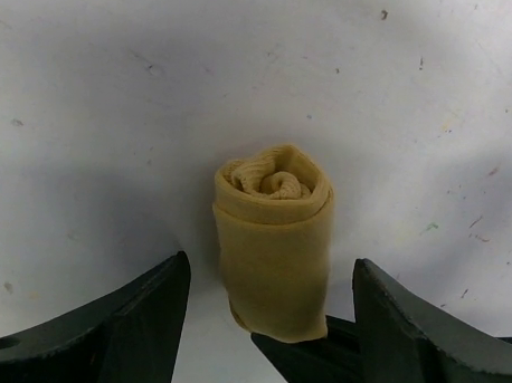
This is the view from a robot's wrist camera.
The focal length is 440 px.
**Question:** Could you tell me the width of the mustard-yellow fabric ankle sock (m)?
**Answer:** 0.04

**Question:** Estimate the actual length of the mustard-yellow fabric ankle sock. In m, please.
**Answer:** 0.07

